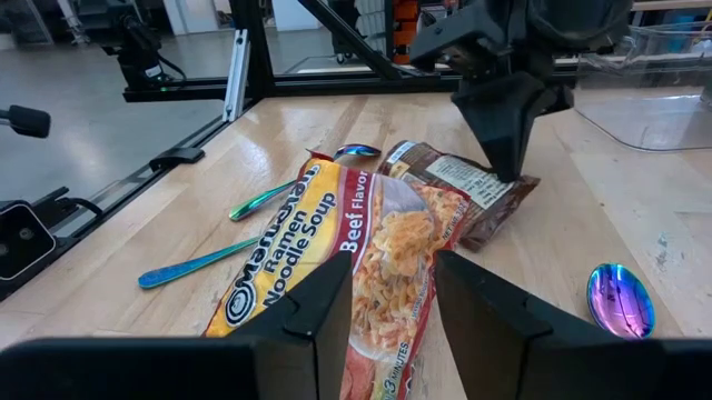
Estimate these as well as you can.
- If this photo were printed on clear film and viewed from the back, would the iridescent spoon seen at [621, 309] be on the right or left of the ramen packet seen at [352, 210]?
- left
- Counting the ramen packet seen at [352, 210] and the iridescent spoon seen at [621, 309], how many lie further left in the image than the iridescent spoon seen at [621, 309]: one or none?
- one
